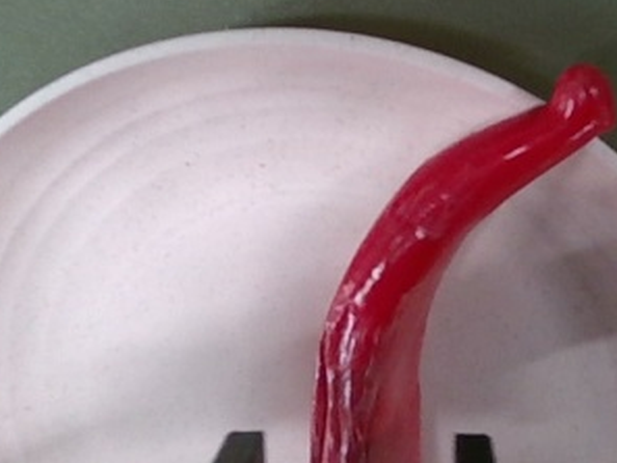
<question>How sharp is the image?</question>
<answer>The image is somewhat soft and low in detail.</answer>
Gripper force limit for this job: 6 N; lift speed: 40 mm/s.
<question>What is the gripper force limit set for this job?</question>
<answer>6 N</answer>
<question>Judging by depth only, is the red chili pepper at pixel (422, 270) nearer to the viewer than the pale pink plate at pixel (92, 270)?</question>
<answer>Yes</answer>
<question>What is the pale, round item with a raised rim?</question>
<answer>It is a plate.</answer>
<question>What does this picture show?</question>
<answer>A shiny, curved red object that looks like a chili pepper lies on a pale round plate over a dark green surface, with two dark gripper tips at the bottom edge.</answer>
